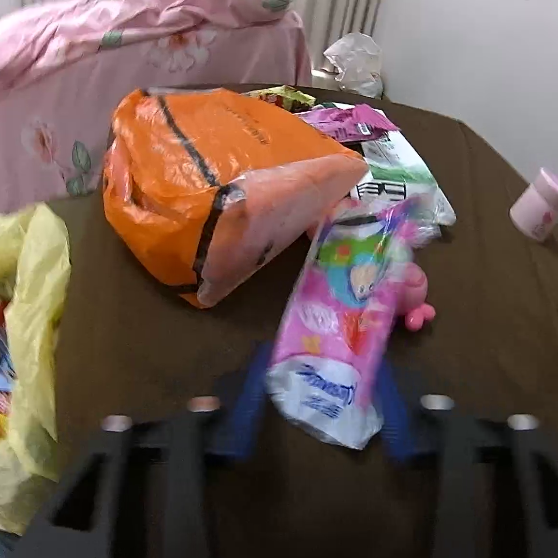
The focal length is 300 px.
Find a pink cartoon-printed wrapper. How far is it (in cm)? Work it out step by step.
Location: (340, 311)
Edges: (289, 300), (391, 325)
Apparent size = sqrt((391 - 289)^2 + (325 - 300)^2) = 105 px
Physical size: about 4.3 cm
Distance = focal length * physical size / apparent size = 300 * 4.3 / 105 = 12.3 cm
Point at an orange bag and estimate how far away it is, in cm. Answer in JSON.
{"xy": [219, 163], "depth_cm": 12.2}
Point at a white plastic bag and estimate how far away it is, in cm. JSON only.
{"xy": [353, 54], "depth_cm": 134.6}
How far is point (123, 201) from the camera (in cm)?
10.6
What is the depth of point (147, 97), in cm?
13.5
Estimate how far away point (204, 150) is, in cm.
12.5
